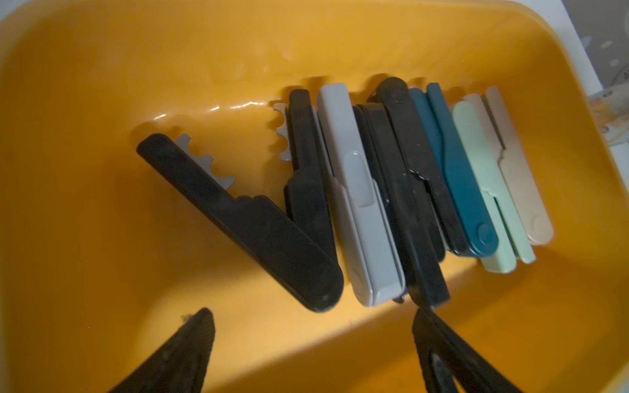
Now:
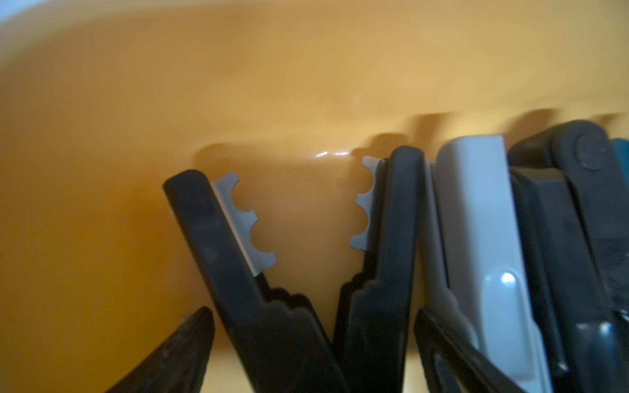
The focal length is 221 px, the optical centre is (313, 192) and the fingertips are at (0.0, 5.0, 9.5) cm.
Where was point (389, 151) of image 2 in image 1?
[288, 95]
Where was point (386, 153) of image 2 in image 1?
[286, 98]
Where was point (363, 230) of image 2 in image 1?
[286, 148]
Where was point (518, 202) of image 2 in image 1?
[359, 119]
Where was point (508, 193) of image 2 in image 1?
[352, 113]
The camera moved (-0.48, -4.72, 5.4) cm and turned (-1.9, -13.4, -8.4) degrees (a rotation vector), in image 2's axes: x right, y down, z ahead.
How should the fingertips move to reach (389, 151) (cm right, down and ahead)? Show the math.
Match in image 1: (288, 95)
Lens distortion: small, but non-square pixels can throw off triangulation
Depth ≈ 11.3 cm
Right of the camera ≈ 3.9 cm
Down from the camera ≈ -1.9 cm
Offset = (right, down, depth) − fingertips = (3.9, -1.9, 11.3) − (0.0, 5.0, 9.5) = (3.9, -6.9, 1.8) cm
Between the fingers? no
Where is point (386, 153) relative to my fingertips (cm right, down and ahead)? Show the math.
Match in image 1: (286, 98)
Lens distortion: small, but non-square pixels can throw off triangulation
Depth ≈ 11.3 cm
Right of the camera = (x − centre x) × depth ÷ focal length = (386 − 313) × 11.3 ÷ 221 = 3.7 cm
Down from the camera = (y − centre y) × depth ÷ focal length = (153 − 192) × 11.3 ÷ 221 = -2.0 cm
Offset = (right, down, depth) − fingertips = (3.7, -2.0, 11.3) − (0.0, 5.0, 9.5) = (3.7, -7.0, 1.8) cm
Between the fingers? no
